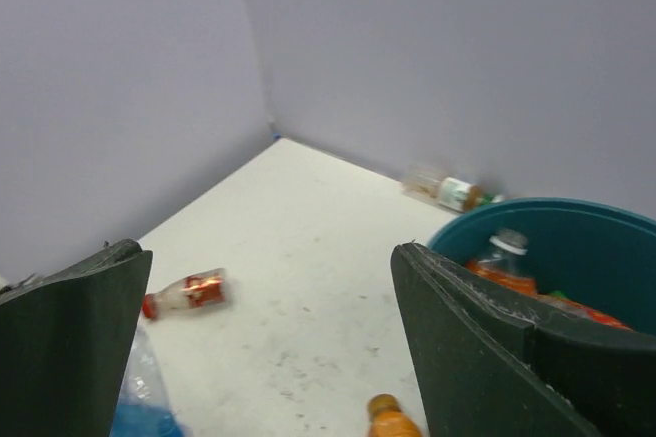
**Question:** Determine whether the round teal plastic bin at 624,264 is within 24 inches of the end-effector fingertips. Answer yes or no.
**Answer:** Yes

